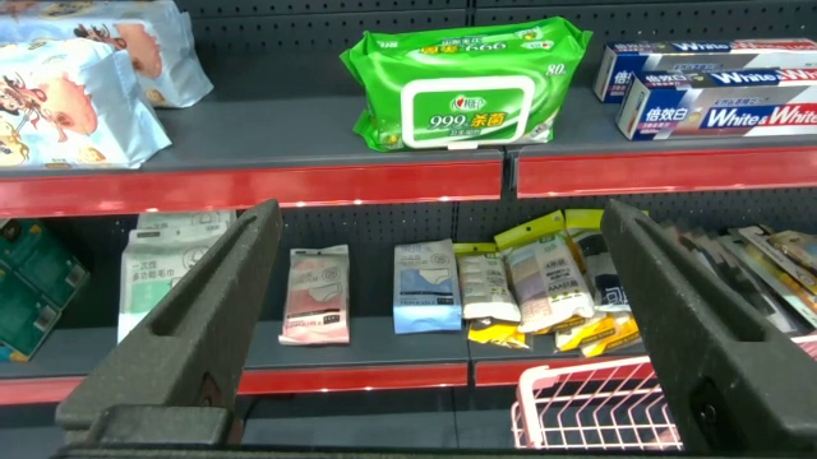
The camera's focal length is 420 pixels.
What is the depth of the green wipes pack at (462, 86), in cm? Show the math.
Actual size ≈ 16.9 cm
Edge pixels: (367, 94), (570, 78)
Size in the image = √((570 - 367)² + (94 - 78)²) = 204 px
Depth = focal length × actual size / size in the image = 420 × 16.9 / 204 = 34.8 cm
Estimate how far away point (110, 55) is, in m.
0.364
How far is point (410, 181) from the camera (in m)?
0.396
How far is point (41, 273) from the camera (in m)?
0.740
